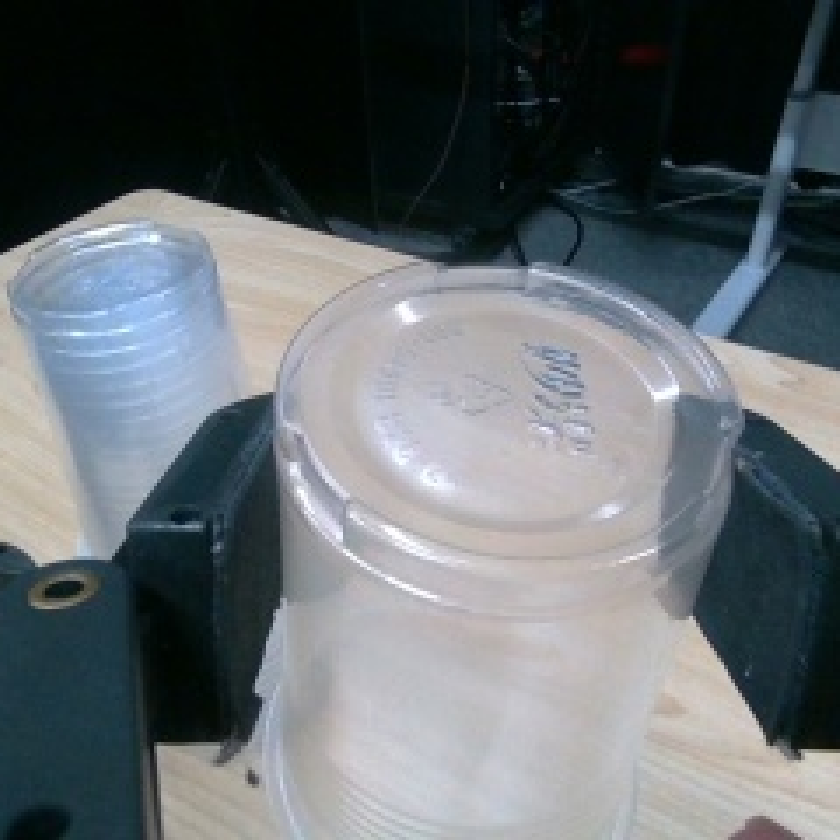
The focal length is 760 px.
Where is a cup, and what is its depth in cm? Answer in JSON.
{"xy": [113, 288], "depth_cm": 18.0}
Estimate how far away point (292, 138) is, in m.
1.694
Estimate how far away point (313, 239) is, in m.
0.600
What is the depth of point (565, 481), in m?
0.078
